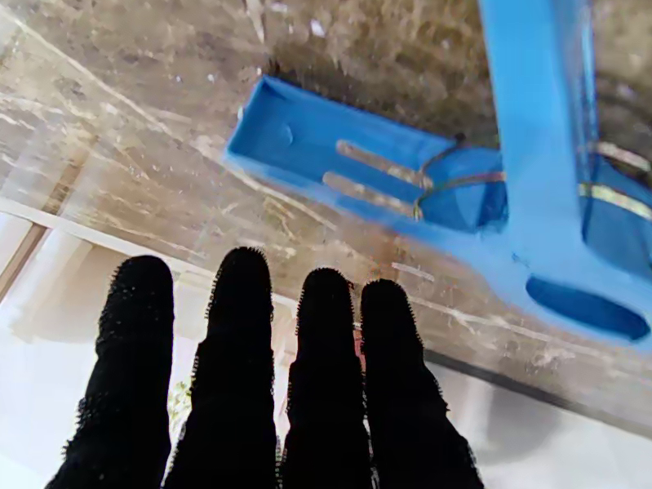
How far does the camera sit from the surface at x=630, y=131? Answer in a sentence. The estimated depth of the surface at x=630, y=131 from the camera is 10.2 centimetres.
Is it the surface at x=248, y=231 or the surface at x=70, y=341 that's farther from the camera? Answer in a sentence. When the surface at x=248, y=231 and the surface at x=70, y=341 are compared by camera distance, the farther is the surface at x=70, y=341.
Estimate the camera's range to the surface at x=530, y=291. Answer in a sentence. The range from the camera to the surface at x=530, y=291 is 13.9 centimetres.
